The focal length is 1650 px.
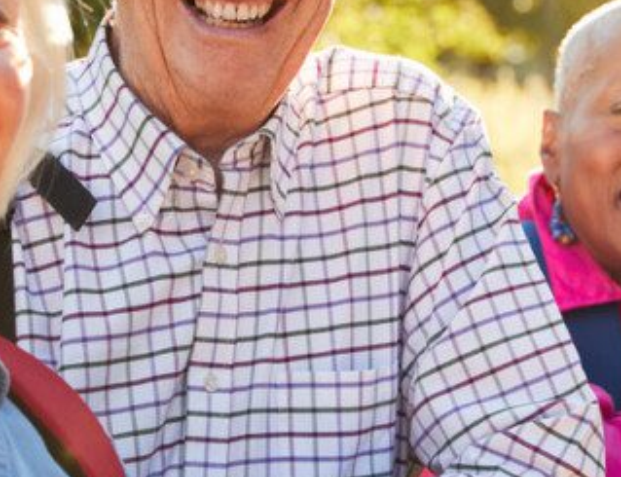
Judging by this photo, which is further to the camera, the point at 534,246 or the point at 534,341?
the point at 534,246

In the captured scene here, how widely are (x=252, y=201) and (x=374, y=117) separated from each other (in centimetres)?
24

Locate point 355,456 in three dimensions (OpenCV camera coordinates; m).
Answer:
(0.06, 0.31, 2.31)

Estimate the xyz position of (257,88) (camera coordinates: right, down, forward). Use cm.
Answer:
(-8, -22, 239)

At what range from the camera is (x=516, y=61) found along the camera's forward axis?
35532mm

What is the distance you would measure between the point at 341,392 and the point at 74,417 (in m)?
0.61

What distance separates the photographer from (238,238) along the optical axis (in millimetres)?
2349

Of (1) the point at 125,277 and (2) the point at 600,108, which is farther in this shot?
(2) the point at 600,108

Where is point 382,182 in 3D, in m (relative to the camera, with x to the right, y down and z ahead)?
(0.11, -0.08, 2.43)

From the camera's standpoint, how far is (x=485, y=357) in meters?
2.27

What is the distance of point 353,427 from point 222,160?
0.42m

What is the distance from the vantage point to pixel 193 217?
2.36 meters

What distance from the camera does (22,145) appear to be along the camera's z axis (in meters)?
1.71

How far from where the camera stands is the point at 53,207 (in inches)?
90.3

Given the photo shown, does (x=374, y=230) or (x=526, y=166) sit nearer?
(x=374, y=230)

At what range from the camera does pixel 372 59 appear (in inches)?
99.8

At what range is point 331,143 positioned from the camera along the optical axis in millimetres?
2454

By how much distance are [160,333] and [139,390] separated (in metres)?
0.08

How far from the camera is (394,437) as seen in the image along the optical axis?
93.2 inches

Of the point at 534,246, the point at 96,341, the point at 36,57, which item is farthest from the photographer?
the point at 534,246

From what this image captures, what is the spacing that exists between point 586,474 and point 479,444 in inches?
5.8

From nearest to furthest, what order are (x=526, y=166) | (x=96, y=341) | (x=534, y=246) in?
(x=96, y=341)
(x=534, y=246)
(x=526, y=166)

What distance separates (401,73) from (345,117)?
0.36 feet
